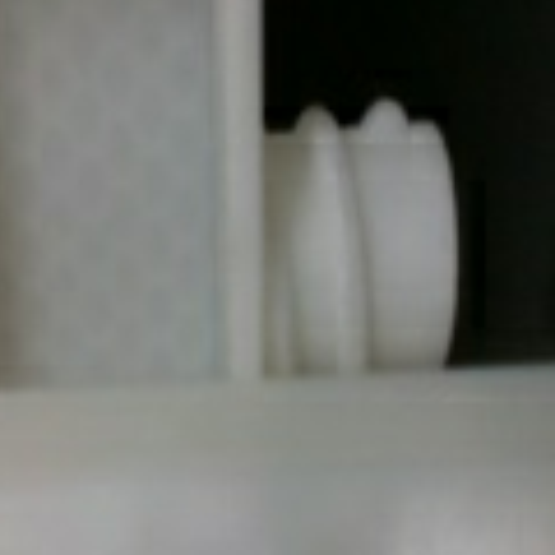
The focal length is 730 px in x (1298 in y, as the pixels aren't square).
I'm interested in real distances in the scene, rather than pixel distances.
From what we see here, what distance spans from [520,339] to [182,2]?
0.236 ft

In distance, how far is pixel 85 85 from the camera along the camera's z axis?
0.122 meters

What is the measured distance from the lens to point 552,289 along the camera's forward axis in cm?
14.1

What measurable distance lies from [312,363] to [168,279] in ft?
0.141

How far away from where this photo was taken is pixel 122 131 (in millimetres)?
124

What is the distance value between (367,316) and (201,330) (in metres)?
0.045

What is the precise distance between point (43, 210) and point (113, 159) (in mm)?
13

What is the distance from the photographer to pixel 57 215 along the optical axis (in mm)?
125

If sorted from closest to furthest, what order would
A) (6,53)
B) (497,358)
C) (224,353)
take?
(224,353) → (6,53) → (497,358)

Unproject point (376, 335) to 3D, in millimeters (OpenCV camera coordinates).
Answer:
(13, 4, 96)

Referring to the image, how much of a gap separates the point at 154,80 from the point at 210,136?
11 millimetres

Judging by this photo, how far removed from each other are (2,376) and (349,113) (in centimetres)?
6.8

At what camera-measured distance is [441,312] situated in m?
0.097

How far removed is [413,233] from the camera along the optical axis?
0.313 ft

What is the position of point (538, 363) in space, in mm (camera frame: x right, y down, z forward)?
(49, 9, 144)

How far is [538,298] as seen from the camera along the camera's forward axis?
0.141 metres

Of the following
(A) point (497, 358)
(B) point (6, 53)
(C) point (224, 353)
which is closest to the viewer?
(C) point (224, 353)

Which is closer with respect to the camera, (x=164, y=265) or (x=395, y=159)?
(x=395, y=159)

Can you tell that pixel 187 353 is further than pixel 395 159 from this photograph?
Yes

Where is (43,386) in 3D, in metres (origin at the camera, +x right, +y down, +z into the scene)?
(-0.043, 0.011, 0.131)

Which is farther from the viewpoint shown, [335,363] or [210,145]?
[210,145]

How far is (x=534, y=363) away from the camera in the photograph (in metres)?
0.144

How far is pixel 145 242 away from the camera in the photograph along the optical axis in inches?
5.05
